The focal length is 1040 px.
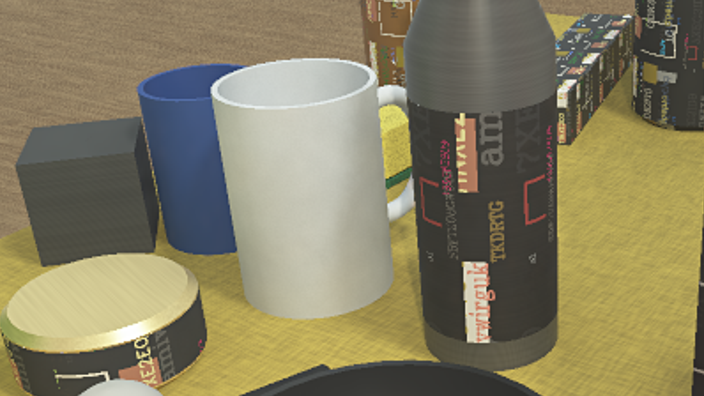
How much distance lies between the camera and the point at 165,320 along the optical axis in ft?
1.493

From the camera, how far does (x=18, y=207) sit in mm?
2776

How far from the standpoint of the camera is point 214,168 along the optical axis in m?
0.564

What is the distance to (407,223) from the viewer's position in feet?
1.962

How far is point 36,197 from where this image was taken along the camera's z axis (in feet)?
1.883

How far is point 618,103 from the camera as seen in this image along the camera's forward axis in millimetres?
757

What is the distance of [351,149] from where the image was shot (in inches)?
18.98

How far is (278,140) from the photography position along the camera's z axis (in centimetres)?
47.2

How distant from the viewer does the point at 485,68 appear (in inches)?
15.51
